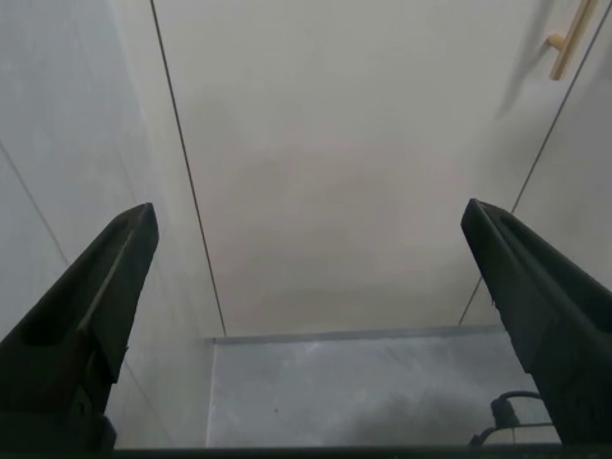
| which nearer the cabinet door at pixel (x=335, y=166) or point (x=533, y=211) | The cabinet door at pixel (x=335, y=166) |
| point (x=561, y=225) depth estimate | 57.1 cm |
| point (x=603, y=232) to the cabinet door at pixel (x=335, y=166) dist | 39.8 cm |
